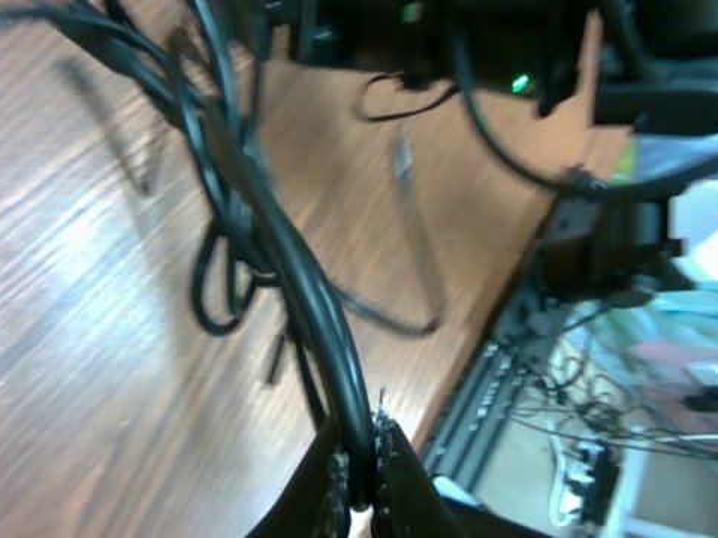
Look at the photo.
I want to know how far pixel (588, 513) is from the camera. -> 150cm
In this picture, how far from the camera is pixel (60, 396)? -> 33cm
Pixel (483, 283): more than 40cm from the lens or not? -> yep
